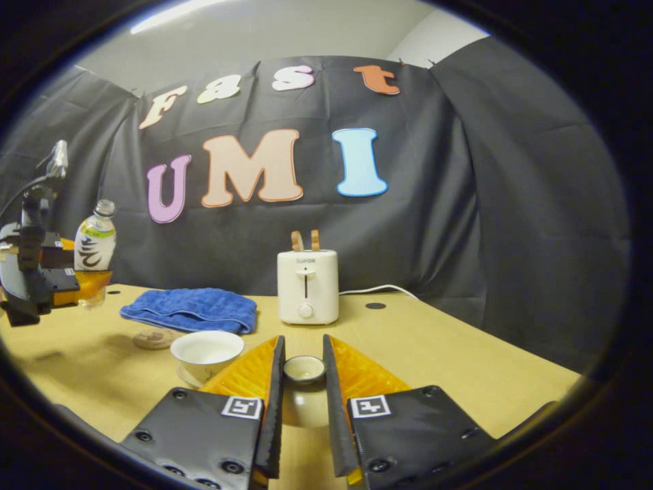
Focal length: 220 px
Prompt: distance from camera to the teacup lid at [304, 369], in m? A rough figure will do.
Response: Close to 0.11 m.

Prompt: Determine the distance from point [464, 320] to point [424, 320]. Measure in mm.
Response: Around 476 mm, point to point.

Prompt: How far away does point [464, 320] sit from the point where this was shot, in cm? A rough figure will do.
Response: The camera is 74 cm from point [464, 320].

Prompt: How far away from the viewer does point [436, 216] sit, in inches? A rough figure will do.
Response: Roughly 31 in.

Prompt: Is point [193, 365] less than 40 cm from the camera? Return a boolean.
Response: True

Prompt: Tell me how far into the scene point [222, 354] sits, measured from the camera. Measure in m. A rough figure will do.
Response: It's roughly 0.23 m from the lens.

